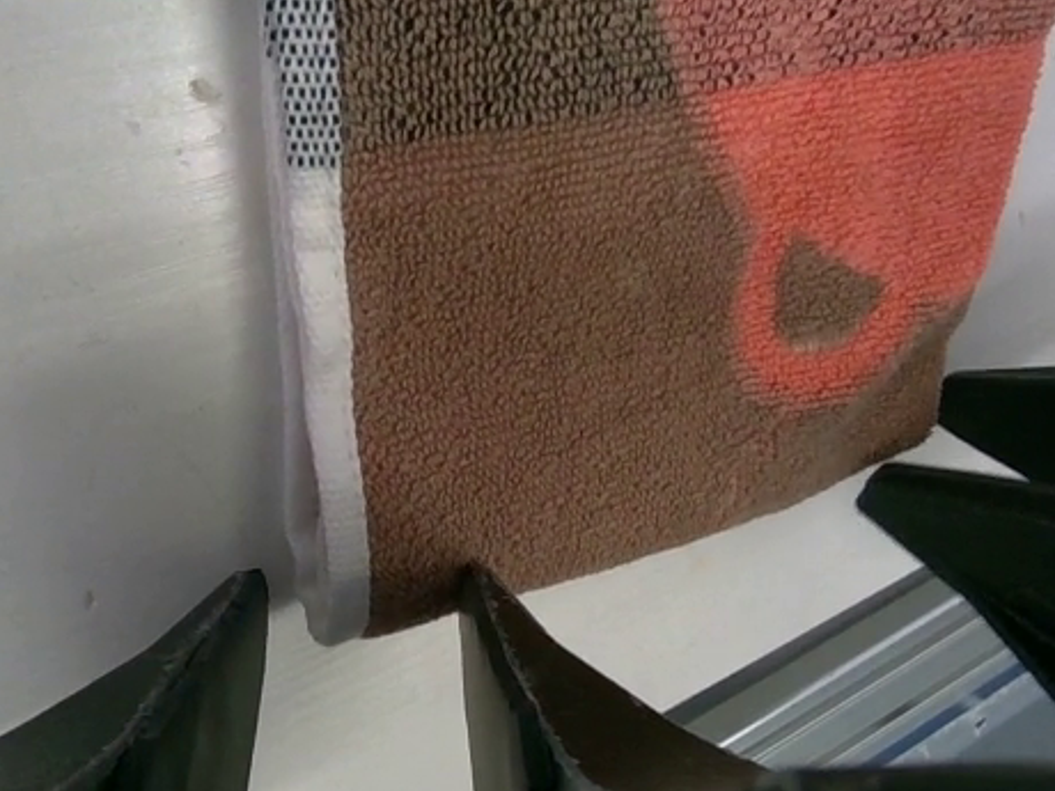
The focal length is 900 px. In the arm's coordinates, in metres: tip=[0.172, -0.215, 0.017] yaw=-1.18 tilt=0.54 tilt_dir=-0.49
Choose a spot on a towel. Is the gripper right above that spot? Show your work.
Towel: at (645, 150)
Where the gripper would land: (364, 579)
Gap right in the image ≈ 0.041 m
Gap up in the image ≈ 0.068 m
Image right, in the arm's axes = (cos(yaw), sin(yaw)) = (cos(-1.18), sin(-1.18)) = (0.381, -0.925)
Image up, in the arm's axes = (-sin(yaw), cos(yaw)) = (0.925, 0.381)
Move = gap right · image right + gap up · image up = 0.041 · (0.381, -0.925) + 0.068 · (0.925, 0.381) = (0.079, -0.012) m
Target = tip + move = (0.172, -0.215) + (0.079, -0.012) = (0.251, -0.227) m
Length of the move = √(0.079² + (-0.012)²) = 0.080 m
Lined up (within 0.02 m)? 0.080 ≥ 0.02, so no
